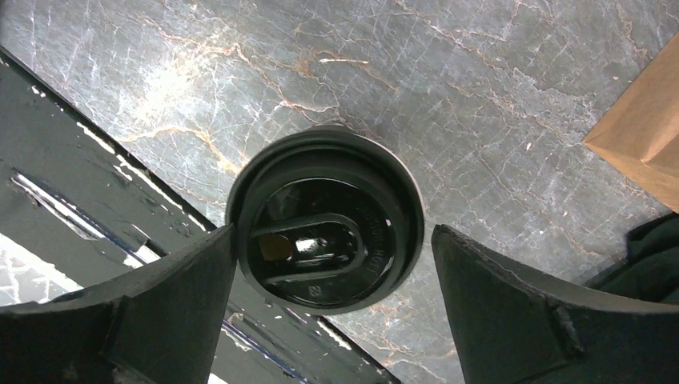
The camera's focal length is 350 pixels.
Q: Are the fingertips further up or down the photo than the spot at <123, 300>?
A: up
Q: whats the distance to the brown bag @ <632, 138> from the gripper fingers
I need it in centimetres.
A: roughly 22.0 centimetres
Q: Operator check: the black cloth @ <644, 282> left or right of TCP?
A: right
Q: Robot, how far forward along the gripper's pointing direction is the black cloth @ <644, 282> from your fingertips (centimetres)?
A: roughly 4.6 centimetres
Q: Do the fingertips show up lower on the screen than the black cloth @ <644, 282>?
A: no
